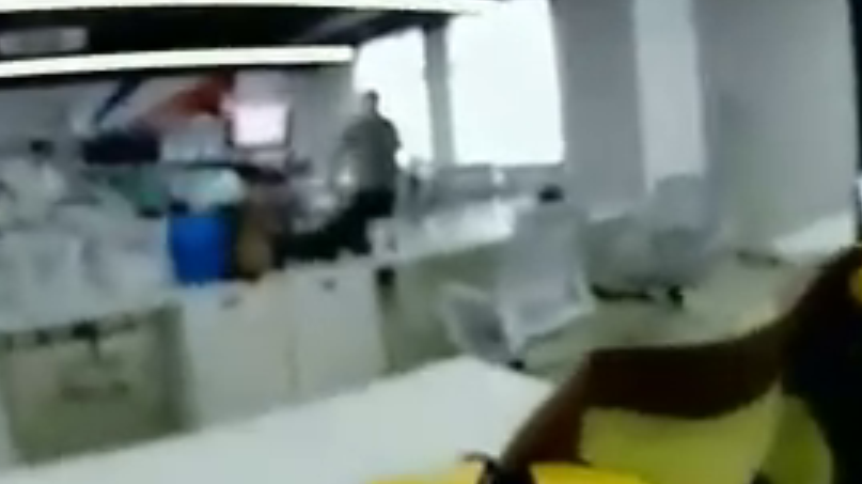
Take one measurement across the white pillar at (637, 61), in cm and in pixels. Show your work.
Physical size ~ 96.6 cm
Edge pixels: (562, 68), (696, 57)
Size in pixels = sqrt((696 - 562)**2 + (68 - 57)**2) = 134 px
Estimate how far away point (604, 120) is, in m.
4.627
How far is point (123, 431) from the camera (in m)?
2.599
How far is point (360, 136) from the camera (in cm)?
517.5
